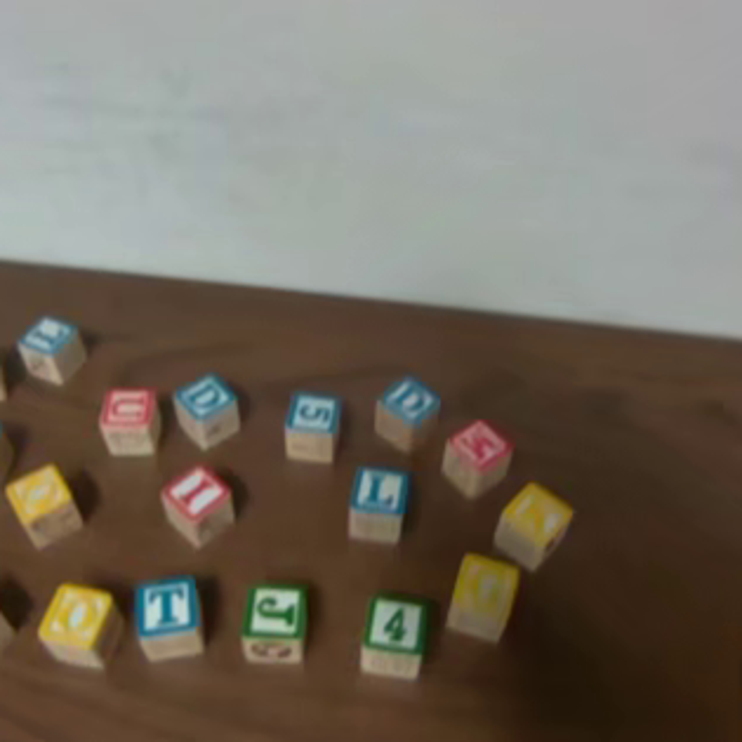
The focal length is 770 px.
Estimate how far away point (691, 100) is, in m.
0.443
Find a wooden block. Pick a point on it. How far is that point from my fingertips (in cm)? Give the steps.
Where the fingertips would meet: pixel (336, 687), depth ~ 9.5 cm
Wooden block: pixel (479, 453), depth ~ 45.7 cm
Ahead = object depth - fingertip depth = 45.7 - 9.5 = 36.2 cm
Right of the fingertips ~ 8.4 cm
Down from the fingertips ~ -0.7 cm
Distance = sqrt(ahead**2 + right**2 + down**2) = sqrt(36.2**2 + 8.4**2 + (-0.7)**2) = 37.2 cm
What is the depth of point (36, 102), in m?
0.510
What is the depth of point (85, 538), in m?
0.453
